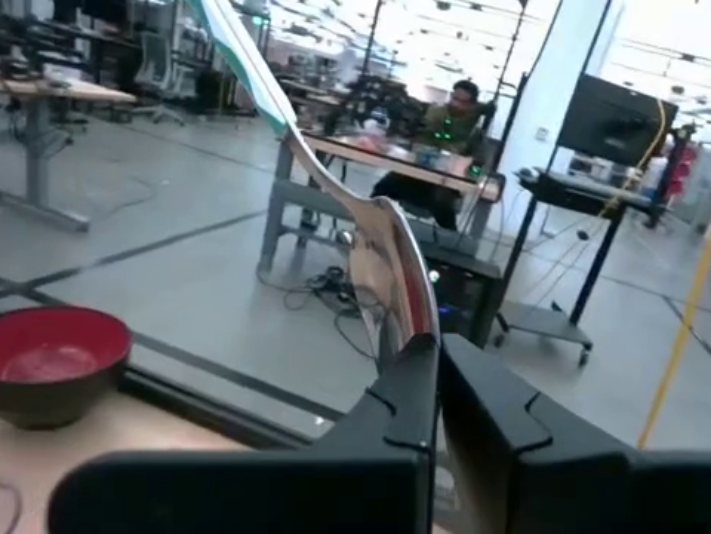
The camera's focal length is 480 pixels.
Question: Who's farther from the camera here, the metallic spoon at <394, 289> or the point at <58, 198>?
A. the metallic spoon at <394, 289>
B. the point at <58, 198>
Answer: B. the point at <58, 198>

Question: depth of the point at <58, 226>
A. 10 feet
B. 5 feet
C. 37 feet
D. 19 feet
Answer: A. 10 feet

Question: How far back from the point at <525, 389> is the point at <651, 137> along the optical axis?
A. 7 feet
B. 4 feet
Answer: A. 7 feet

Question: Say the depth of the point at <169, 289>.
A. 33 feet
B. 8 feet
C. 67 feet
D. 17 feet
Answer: B. 8 feet

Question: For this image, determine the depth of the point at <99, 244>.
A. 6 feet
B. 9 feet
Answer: B. 9 feet

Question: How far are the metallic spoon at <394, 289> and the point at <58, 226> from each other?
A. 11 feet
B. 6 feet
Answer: A. 11 feet

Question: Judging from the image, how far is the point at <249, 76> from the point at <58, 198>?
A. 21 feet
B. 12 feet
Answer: B. 12 feet

